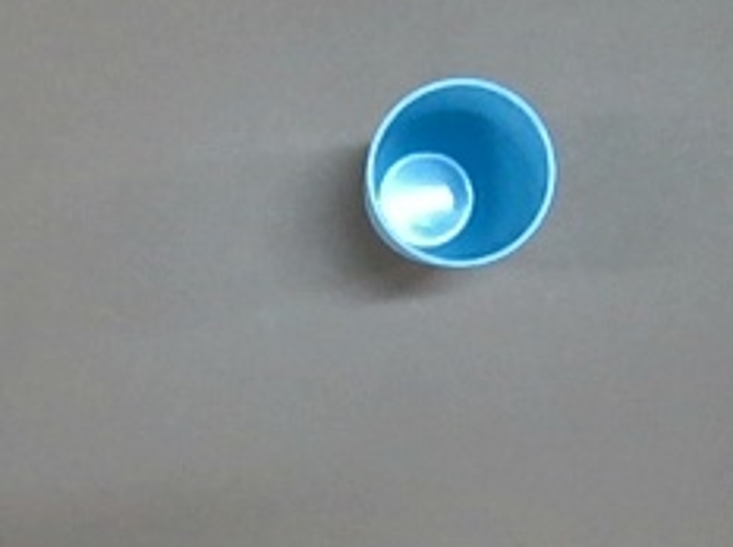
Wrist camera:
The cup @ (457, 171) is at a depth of fifty-nine centimetres.
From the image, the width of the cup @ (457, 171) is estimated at nine centimetres.
